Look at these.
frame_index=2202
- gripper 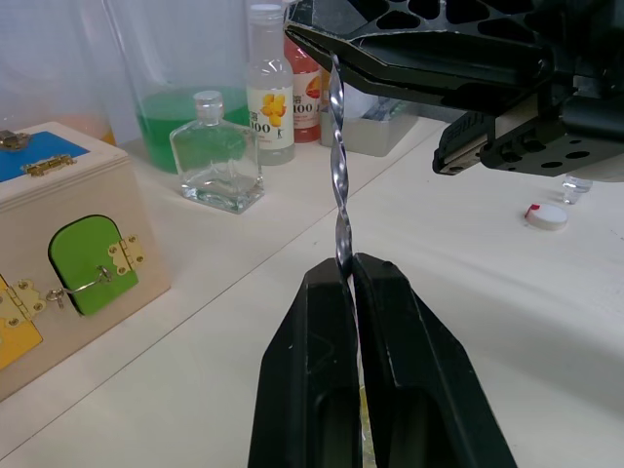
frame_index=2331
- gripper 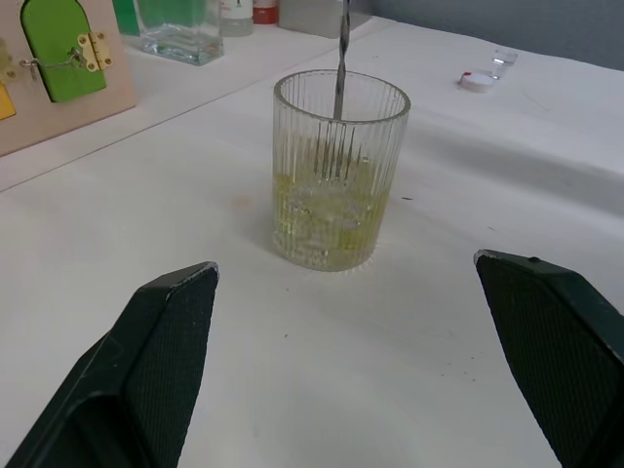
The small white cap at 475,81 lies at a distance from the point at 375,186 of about 334 mm.
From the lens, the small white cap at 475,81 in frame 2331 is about 458 mm away.
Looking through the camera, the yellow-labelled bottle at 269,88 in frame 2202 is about 487 mm away.
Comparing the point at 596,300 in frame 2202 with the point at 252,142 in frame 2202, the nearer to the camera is the point at 596,300 in frame 2202.
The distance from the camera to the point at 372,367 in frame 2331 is 184 mm.
